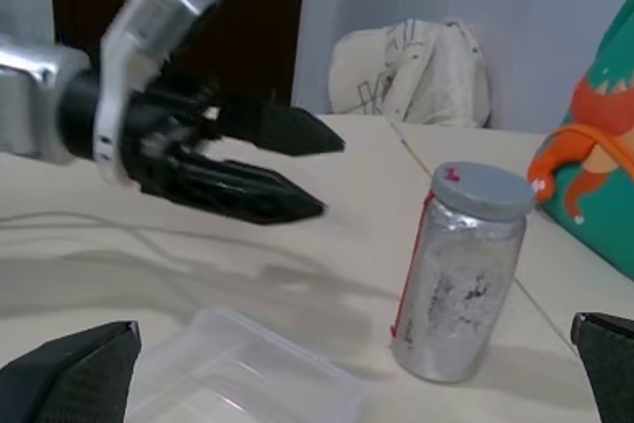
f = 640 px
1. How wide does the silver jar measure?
5.4 centimetres
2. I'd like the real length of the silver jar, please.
12.2 centimetres
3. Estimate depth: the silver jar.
31.2 centimetres
